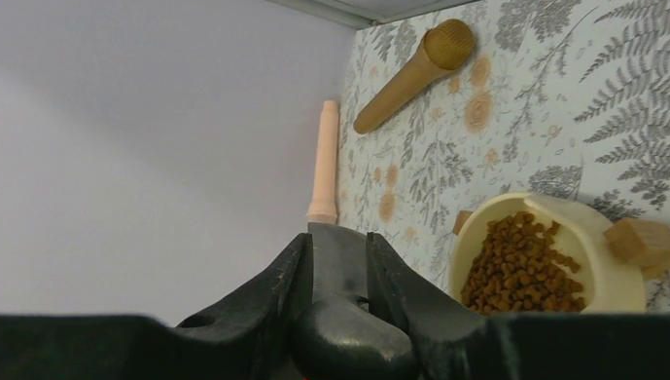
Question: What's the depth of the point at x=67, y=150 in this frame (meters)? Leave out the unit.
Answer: 0.63

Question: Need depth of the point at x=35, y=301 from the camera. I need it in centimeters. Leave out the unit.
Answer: 66

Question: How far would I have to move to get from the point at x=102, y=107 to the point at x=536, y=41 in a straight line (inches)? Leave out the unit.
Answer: 23

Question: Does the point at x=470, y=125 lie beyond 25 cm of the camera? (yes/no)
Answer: Yes.

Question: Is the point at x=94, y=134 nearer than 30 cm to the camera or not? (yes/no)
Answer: No.

